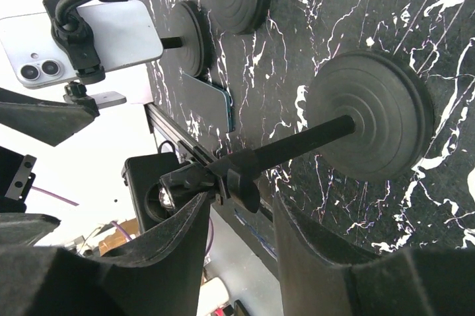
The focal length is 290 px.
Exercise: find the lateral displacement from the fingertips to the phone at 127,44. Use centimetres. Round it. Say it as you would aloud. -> Left: thirteen centimetres.
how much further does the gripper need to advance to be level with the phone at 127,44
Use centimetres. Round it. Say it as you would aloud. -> Twenty-two centimetres.
